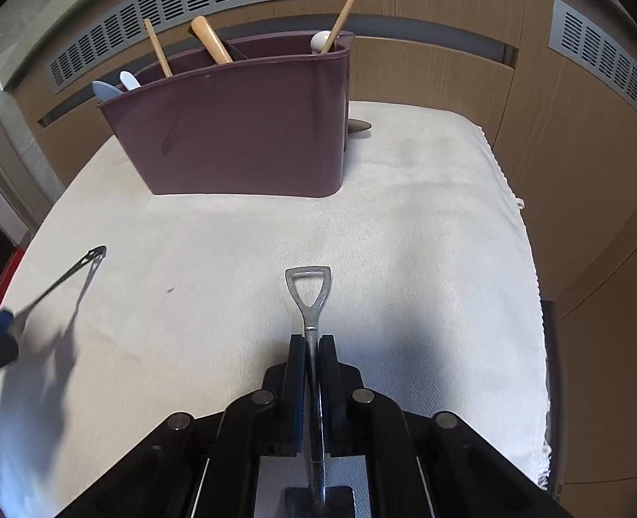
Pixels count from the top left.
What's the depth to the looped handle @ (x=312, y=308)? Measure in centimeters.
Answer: Depth: 13.9cm.
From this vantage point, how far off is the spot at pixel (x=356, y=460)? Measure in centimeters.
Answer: Around 9.4cm.
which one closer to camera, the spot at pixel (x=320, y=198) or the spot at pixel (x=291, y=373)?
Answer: The nearer one is the spot at pixel (x=291, y=373).
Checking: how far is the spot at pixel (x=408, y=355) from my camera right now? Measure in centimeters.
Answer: I'd estimate 11.9cm.
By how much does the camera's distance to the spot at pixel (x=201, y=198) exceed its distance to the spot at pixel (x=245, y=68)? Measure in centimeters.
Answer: I'd say 8.7cm.
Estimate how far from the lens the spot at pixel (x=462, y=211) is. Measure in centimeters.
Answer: About 16.7cm.
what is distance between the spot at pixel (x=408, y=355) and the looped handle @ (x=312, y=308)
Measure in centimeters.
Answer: Approximately 5.4cm.
